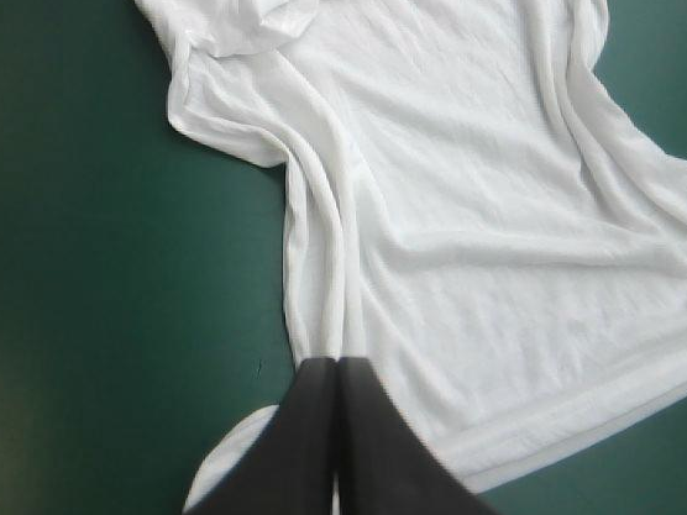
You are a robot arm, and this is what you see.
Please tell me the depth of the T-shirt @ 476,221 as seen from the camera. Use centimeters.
around 38.9 centimeters
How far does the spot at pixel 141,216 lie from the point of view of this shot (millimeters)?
around 350 millimeters
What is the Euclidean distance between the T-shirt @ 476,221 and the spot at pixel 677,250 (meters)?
around 0.138 meters
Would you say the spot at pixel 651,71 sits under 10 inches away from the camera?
no
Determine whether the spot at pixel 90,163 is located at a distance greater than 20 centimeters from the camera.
yes
